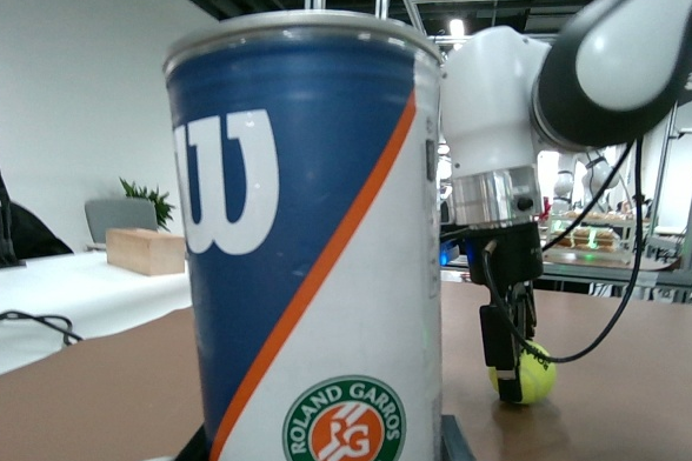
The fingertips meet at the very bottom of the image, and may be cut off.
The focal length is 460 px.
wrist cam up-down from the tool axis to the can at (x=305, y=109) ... up 103 millimetres
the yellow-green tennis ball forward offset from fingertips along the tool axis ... 282 millimetres
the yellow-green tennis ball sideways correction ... right 182 millimetres
